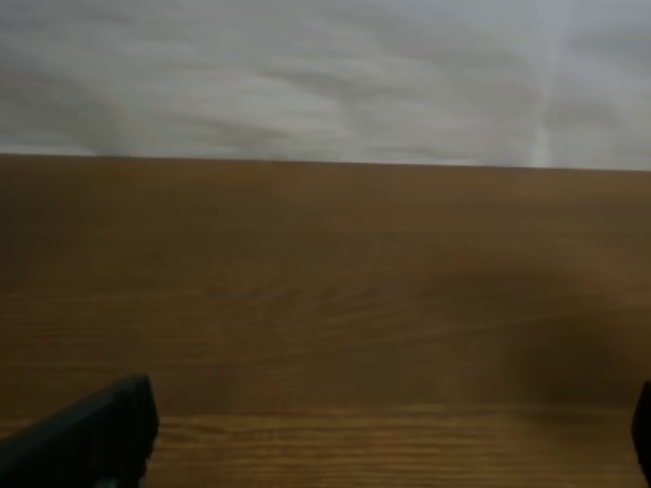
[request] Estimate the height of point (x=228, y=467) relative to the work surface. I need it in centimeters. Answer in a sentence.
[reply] It's 0.0 cm up.
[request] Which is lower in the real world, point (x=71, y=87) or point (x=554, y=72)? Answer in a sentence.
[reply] Point (x=71, y=87) is lower.
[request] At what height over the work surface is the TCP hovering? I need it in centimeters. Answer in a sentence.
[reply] I'd estimate 17.5 cm.
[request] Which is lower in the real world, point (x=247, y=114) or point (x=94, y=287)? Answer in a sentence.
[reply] Point (x=94, y=287) is lower.
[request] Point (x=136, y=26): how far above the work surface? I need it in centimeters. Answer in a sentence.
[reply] Its height is 15.5 cm.
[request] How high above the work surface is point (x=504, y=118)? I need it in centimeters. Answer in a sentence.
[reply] It's 6.5 cm up.
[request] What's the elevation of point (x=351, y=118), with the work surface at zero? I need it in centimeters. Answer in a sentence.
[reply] It's 5.7 cm up.
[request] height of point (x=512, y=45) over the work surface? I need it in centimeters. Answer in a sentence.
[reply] It's 15.4 cm up.
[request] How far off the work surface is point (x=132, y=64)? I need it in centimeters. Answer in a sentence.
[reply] It's 11.3 cm up.
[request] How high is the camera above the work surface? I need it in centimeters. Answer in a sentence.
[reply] The camera is at 25.4 cm.
